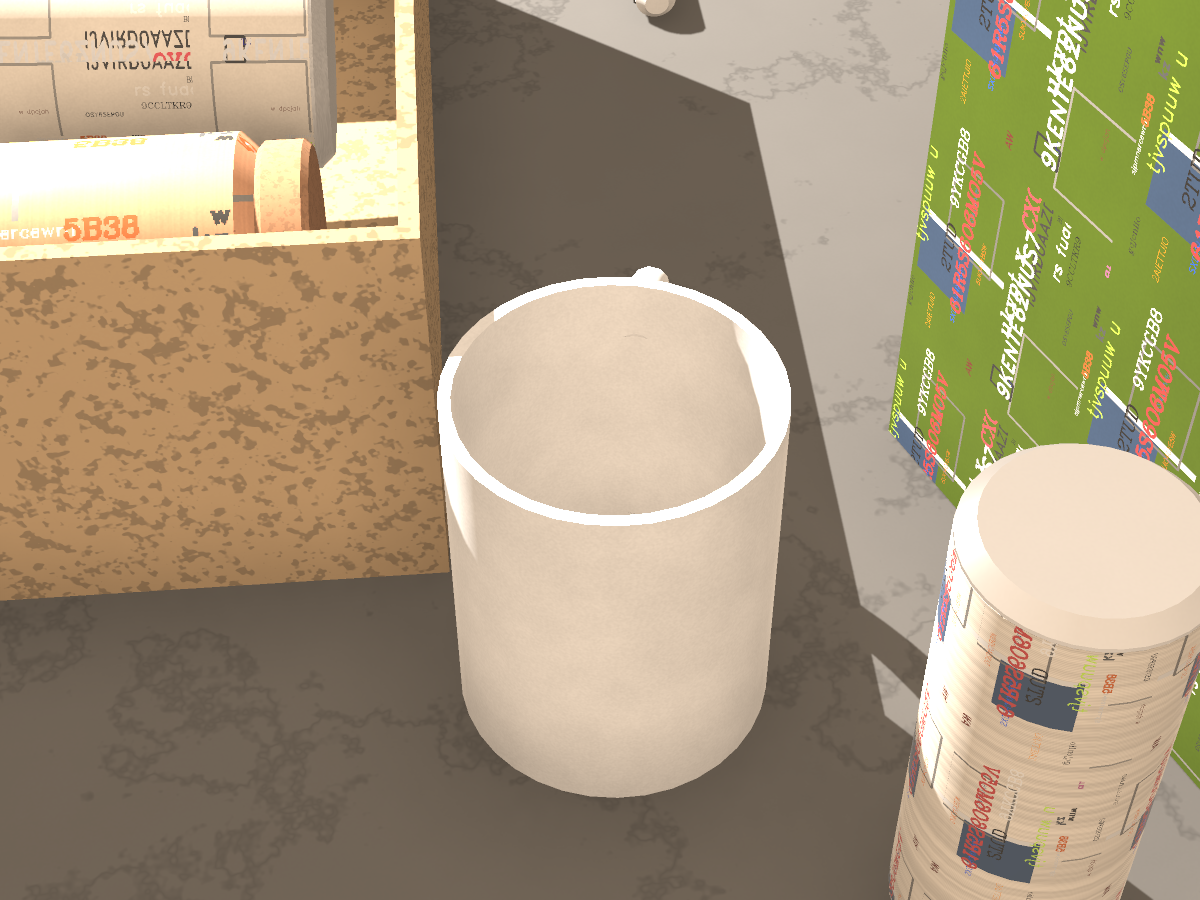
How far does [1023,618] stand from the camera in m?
0.373

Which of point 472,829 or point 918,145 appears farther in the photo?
point 918,145

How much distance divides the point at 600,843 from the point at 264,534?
0.409ft

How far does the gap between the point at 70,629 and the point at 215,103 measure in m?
0.158

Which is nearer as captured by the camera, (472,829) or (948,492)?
(472,829)

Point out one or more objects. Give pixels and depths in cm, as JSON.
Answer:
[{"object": "mug", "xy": [611, 600], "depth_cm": 44.6}]

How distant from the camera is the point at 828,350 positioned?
614mm

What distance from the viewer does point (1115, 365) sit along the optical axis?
472mm

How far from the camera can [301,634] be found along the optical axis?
1.765 ft

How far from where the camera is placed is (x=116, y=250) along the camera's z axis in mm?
464

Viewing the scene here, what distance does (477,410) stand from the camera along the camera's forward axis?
484 mm

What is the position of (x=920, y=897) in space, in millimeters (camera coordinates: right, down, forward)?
(73, 102, 455)

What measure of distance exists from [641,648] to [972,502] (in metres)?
0.099

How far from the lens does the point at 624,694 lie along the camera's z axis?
1.544ft

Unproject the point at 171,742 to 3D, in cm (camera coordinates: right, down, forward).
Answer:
(-11.0, 7.5, 51.3)

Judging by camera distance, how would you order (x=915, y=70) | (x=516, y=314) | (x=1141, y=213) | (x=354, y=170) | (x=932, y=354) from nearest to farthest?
1. (x=1141, y=213)
2. (x=516, y=314)
3. (x=932, y=354)
4. (x=354, y=170)
5. (x=915, y=70)

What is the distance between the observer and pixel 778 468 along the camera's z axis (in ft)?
1.477

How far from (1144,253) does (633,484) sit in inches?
5.94
